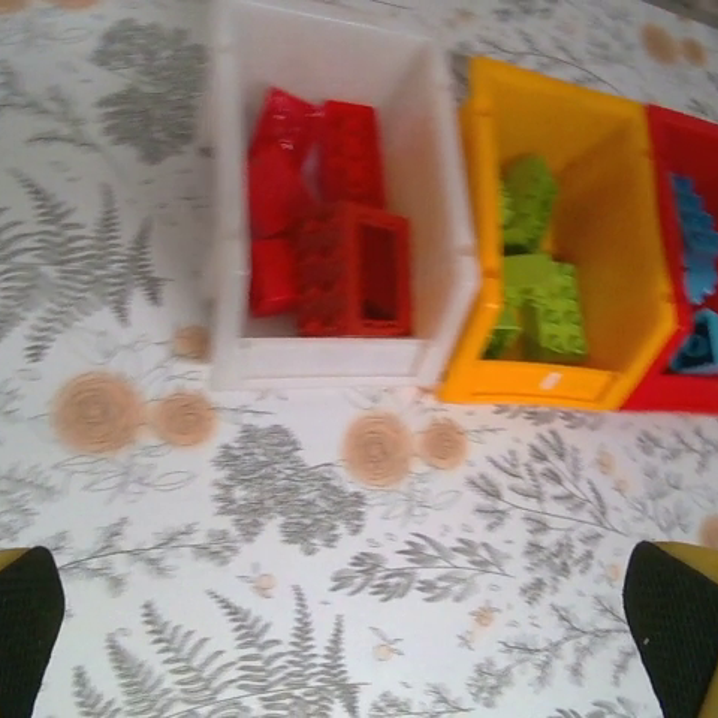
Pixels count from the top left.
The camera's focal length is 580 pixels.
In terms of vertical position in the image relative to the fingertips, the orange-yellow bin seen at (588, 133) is further up.
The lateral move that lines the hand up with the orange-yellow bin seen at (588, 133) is 156mm right.
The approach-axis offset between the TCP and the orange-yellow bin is 312mm.
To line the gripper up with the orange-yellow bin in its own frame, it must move 42mm up.
